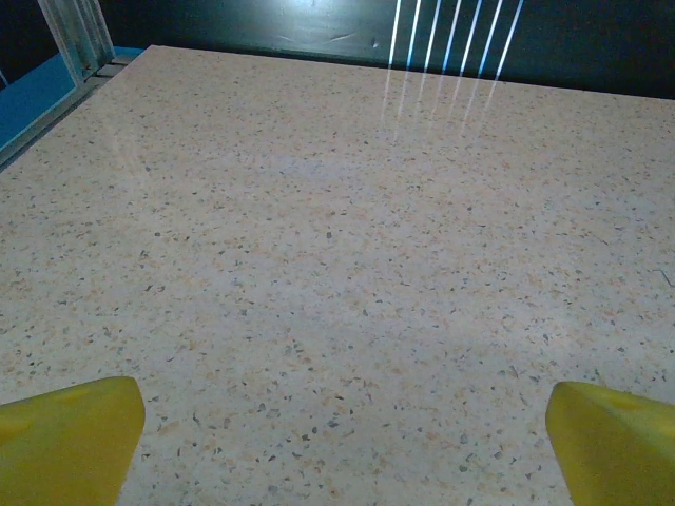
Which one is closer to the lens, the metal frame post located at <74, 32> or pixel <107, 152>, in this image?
Pixel <107, 152>.
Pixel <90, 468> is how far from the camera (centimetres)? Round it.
About 8 centimetres.
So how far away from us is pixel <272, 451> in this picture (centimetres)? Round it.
About 16 centimetres.
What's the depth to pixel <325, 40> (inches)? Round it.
About 16 inches.
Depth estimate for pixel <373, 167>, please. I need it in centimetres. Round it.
About 29 centimetres.
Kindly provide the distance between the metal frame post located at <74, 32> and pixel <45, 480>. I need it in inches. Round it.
About 19 inches.
